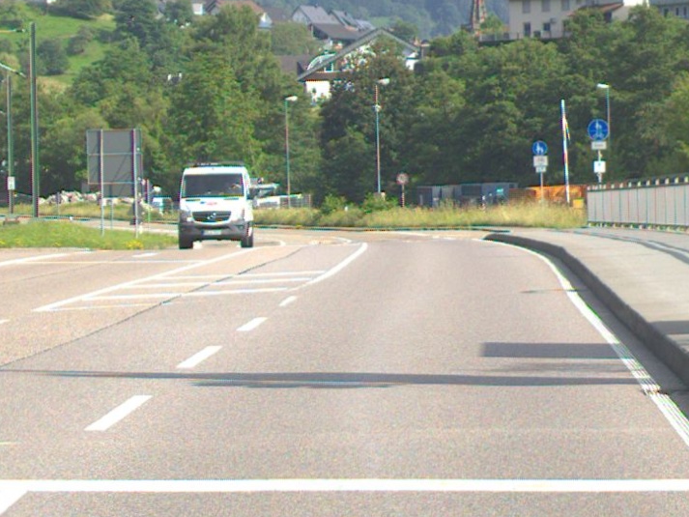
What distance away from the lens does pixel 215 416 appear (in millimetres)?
19978

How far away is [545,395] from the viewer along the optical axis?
2161 cm

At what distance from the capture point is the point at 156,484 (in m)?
15.8

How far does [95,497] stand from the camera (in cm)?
1522

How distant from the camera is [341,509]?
14598 millimetres

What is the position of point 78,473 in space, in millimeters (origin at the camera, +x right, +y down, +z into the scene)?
(-1302, 1052, 16298)

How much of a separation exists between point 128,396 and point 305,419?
254 cm

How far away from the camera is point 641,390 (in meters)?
21.7

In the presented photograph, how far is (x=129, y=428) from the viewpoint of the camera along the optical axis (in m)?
19.1

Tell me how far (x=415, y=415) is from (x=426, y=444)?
2037 mm

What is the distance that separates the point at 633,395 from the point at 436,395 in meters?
1.29

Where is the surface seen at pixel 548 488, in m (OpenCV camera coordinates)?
(0.95, 1.07, 15.49)

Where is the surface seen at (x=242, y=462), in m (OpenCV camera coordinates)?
(-0.52, 1.04, 16.99)

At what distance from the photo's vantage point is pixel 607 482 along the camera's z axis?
15793 mm

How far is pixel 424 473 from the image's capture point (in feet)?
53.6
